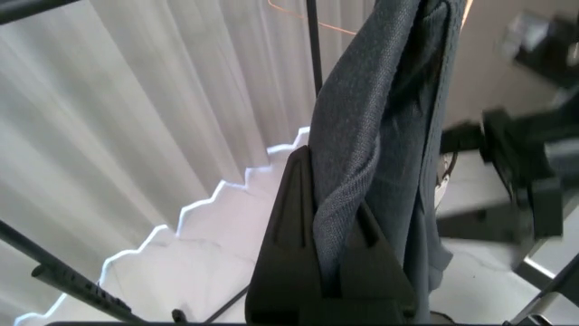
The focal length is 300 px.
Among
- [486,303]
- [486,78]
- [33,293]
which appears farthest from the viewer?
[486,78]

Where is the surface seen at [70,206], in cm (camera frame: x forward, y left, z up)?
(110.3, 82.6, -16.0)

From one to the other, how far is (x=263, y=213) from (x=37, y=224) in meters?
0.875

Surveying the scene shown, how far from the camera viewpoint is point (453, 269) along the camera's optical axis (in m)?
1.107

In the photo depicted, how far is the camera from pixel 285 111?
5.208ft

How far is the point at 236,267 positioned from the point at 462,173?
44.47 inches

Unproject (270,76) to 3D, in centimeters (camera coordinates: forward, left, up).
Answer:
(139.6, 8.5, 41.8)

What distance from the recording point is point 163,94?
3.667 ft

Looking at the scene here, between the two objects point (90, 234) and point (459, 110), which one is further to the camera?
point (459, 110)

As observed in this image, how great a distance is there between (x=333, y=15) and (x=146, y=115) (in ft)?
3.263

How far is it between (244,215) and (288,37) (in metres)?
0.867

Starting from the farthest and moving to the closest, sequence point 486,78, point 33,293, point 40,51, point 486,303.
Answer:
1. point 486,78
2. point 33,293
3. point 486,303
4. point 40,51

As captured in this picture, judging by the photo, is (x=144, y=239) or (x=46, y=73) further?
(x=144, y=239)

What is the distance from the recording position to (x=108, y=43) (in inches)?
36.27

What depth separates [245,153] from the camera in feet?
5.072

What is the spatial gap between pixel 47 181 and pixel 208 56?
2.380 ft

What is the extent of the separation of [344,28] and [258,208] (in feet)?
3.391

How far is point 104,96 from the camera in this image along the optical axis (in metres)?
0.993

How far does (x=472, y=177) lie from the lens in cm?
138.3

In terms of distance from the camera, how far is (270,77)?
1404mm

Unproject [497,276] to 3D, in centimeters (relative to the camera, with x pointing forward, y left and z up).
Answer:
(106.8, -76.6, -41.0)

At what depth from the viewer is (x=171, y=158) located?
4.228 feet

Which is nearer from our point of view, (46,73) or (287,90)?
(46,73)
